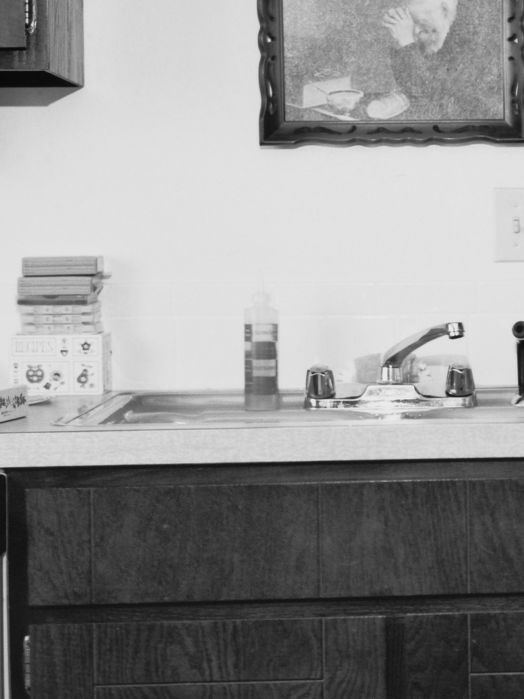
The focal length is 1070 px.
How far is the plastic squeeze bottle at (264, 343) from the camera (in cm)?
194.3
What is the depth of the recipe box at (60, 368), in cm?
197.6
